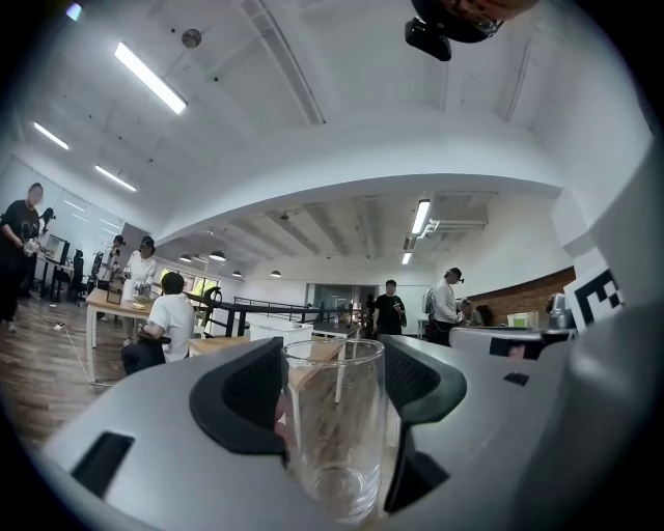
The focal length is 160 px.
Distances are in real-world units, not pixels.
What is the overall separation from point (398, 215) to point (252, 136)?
12.415 ft

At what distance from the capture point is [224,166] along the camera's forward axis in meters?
2.55

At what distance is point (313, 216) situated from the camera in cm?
440.9

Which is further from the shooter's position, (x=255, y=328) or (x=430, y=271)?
(x=430, y=271)

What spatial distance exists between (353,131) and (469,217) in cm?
361.5

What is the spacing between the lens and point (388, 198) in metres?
3.36

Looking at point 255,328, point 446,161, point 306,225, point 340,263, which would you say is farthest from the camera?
point 340,263

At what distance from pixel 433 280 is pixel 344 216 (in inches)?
187.93

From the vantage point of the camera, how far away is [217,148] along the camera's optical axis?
2.30m

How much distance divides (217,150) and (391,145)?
128.31 inches

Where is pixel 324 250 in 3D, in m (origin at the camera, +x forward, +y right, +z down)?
(7.504, -0.290, -0.539)

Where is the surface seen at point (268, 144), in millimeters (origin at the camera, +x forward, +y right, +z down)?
(2140, -1026, -1942)

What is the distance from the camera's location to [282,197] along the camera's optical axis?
1.55 m

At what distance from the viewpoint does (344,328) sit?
2580mm

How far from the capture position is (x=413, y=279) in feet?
20.63

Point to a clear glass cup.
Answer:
(332, 425)

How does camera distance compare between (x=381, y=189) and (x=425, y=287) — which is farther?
(x=425, y=287)

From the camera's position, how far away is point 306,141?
1786mm
